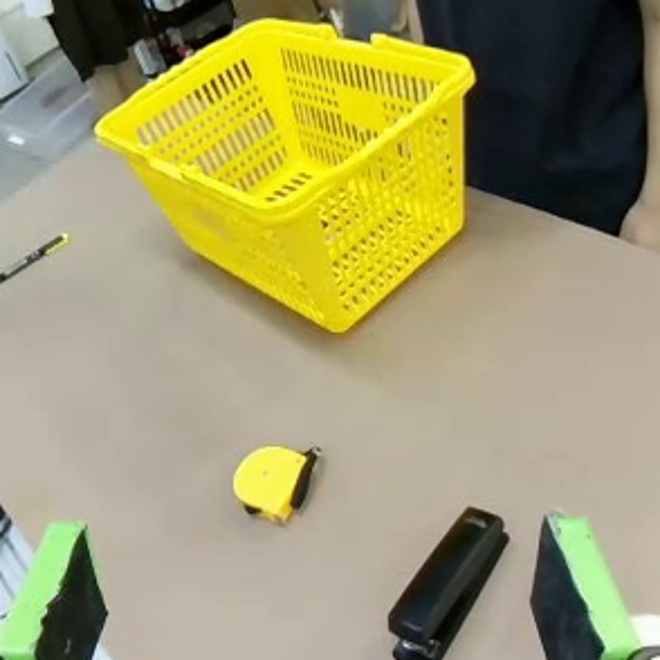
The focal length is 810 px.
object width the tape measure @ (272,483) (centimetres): 6.4
